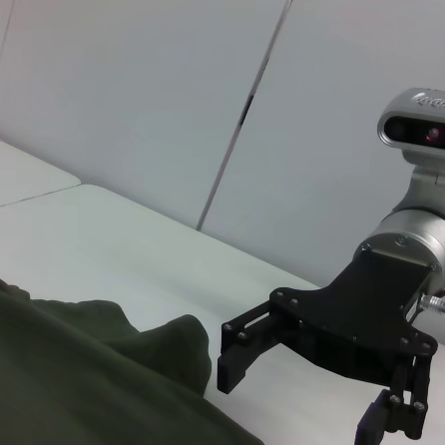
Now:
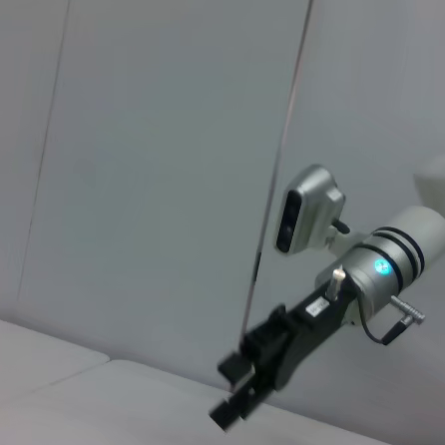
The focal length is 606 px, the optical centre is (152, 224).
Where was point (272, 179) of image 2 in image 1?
[281, 15]
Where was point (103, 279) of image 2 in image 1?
[82, 100]
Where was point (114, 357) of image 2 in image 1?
[84, 181]
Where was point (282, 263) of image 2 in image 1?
[273, 110]
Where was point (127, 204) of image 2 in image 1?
[118, 19]
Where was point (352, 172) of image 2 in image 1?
[367, 20]
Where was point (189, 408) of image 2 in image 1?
[156, 240]
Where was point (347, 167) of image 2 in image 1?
[363, 14]
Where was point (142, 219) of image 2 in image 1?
[132, 39]
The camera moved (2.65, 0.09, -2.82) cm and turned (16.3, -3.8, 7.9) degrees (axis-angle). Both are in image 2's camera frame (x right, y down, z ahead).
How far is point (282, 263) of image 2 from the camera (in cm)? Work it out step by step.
In image 1: (273, 110)
Lens distortion: small
Corrected for the turn = (273, 110) rotated by (-16.3, 3.8, -7.9) degrees = (308, 265)
Parallax in x = 308 - 282 = 26 px
Pixels from centre = 308 - 152 = 156 px
Depth = (focal length * move right - pixels from centre * move ahead) / parallax = (606 * 2.65 - 156 * (-2.82)) / 26 = (1605.9 - (-439.92)) / 26 = 2045.82 / 26 = 78.7 cm
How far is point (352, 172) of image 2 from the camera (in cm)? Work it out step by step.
In image 1: (367, 20)
Lens distortion: small
Corrected for the turn = (367, 20) rotated by (-16.3, 3.8, -7.9) degrees = (382, 168)
Parallax in x = 382 - 352 = 30 px
Pixels from centre = 382 - 152 = 230 px
Depth = (focal length * move right - pixels from centre * move ahead) / parallax = (606 * 2.65 - 230 * (-2.82)) / 30 = (1605.9 - (-648.6)) / 30 = 2254.5 / 30 = 75.2 cm
